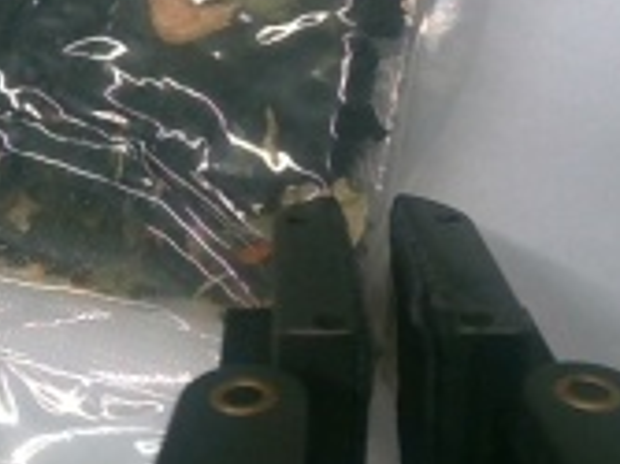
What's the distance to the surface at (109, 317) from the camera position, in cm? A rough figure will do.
Approximately 11 cm.

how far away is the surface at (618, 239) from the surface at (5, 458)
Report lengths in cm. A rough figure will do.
Approximately 9 cm.

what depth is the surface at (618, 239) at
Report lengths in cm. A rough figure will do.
Approximately 11 cm.

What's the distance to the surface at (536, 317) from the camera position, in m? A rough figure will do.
Approximately 0.11 m.

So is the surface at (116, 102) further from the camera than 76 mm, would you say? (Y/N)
Y.

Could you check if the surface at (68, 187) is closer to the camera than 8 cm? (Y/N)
N.

